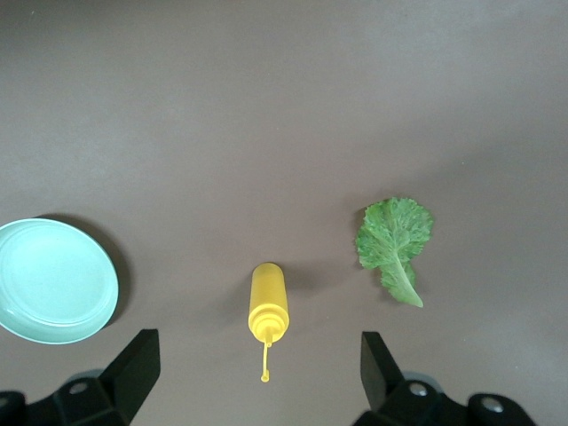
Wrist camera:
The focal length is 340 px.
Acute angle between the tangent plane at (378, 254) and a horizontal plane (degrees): 26 degrees
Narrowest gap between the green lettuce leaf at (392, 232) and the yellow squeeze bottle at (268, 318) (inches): 4.6 inches
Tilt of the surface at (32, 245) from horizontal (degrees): 2 degrees
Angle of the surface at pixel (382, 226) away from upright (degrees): 72 degrees
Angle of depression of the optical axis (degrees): 76 degrees
